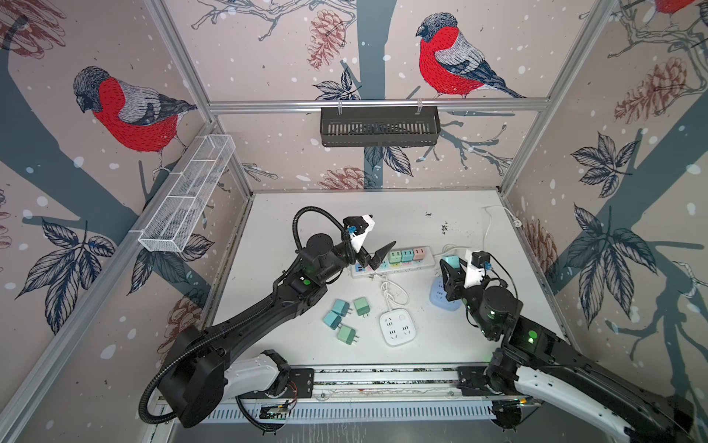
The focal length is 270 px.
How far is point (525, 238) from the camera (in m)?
1.119
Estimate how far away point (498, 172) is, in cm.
121.5
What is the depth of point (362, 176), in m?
1.232
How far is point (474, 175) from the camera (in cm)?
122.5
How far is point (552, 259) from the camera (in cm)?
95.8
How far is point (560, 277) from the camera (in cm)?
92.1
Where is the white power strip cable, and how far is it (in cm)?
(517, 223), 114.4 cm
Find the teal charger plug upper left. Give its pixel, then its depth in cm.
(341, 307), 87.1 cm
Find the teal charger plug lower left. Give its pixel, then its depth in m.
(333, 320), 0.841 m
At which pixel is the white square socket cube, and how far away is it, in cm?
(397, 326), 82.4 cm
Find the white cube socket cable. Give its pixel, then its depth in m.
(393, 292), 0.924 m
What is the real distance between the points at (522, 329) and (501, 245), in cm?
54.5
